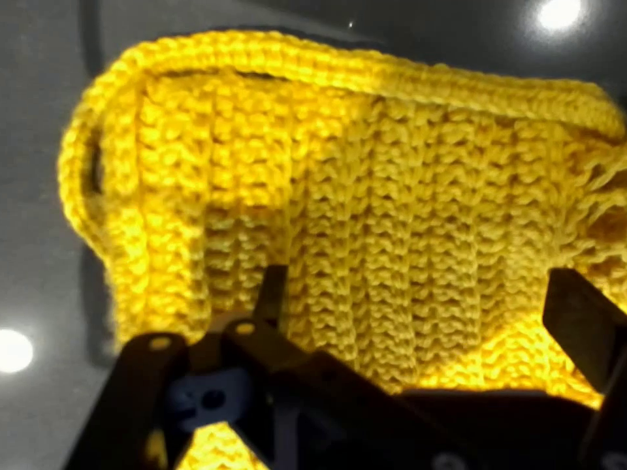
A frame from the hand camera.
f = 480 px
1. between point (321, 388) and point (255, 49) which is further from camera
point (255, 49)
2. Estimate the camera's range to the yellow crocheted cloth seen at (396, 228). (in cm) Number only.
16
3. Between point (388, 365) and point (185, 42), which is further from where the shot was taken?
point (388, 365)
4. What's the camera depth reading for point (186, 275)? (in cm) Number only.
15
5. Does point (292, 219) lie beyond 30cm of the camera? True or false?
false
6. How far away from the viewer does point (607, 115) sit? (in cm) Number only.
16
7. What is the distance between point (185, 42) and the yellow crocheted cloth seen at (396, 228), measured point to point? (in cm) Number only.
9
